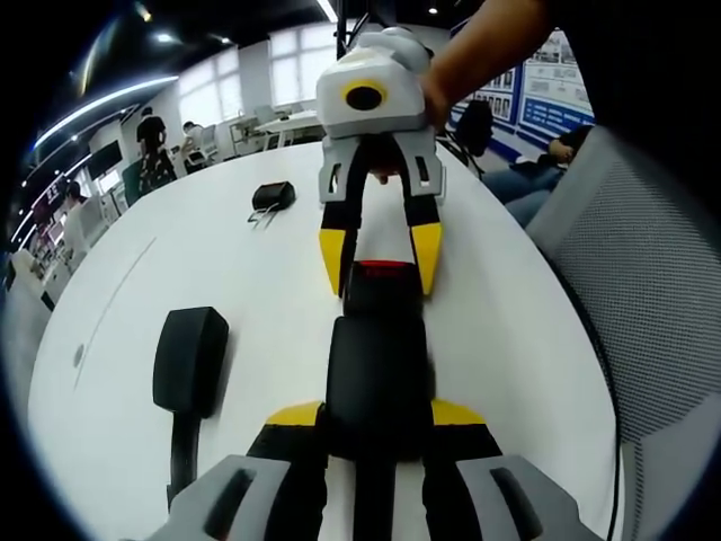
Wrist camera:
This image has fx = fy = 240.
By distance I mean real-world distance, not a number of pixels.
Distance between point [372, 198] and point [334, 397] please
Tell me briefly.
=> Estimated: 25.0 centimetres.
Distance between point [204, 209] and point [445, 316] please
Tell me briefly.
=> Estimated: 40.9 centimetres.
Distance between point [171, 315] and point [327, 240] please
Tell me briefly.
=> Estimated: 13.2 centimetres.
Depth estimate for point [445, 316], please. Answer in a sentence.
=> Its depth is about 16.2 centimetres.
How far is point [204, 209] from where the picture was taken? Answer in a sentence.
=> I'd estimate 32.2 centimetres.
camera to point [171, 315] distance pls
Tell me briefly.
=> Maybe 12.7 centimetres.
